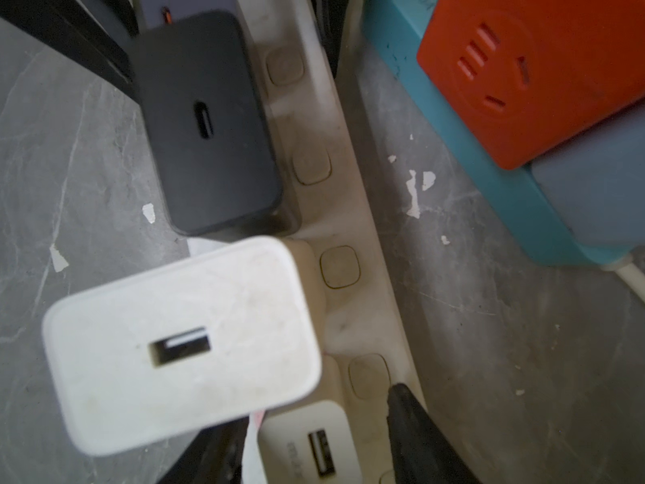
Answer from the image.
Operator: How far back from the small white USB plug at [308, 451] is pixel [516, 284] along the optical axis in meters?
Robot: 0.065 meters
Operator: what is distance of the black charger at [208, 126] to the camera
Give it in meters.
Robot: 0.065 meters
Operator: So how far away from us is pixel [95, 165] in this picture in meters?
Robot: 0.145 meters
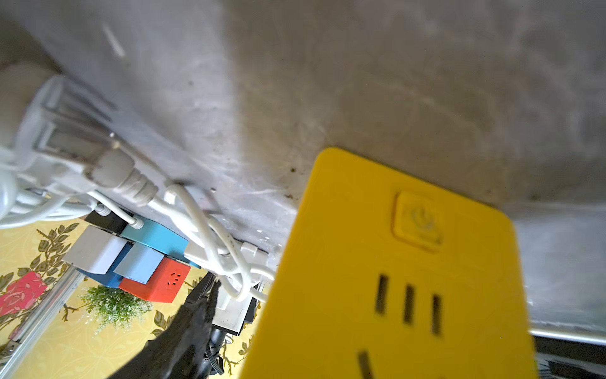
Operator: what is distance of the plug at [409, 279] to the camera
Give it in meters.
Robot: 0.050 meters
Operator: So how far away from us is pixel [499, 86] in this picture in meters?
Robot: 0.038 meters
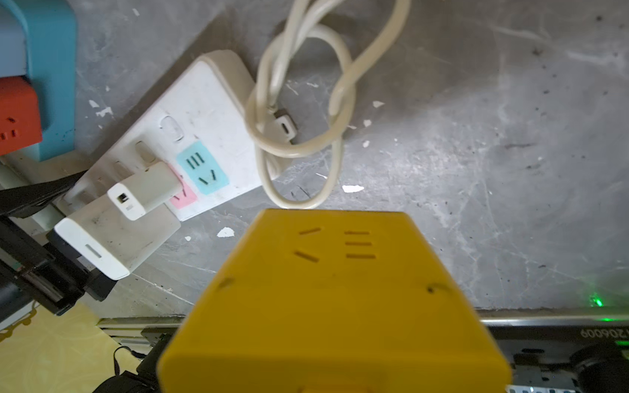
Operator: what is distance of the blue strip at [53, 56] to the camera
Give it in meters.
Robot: 0.204 meters
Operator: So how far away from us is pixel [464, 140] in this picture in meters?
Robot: 0.148 meters
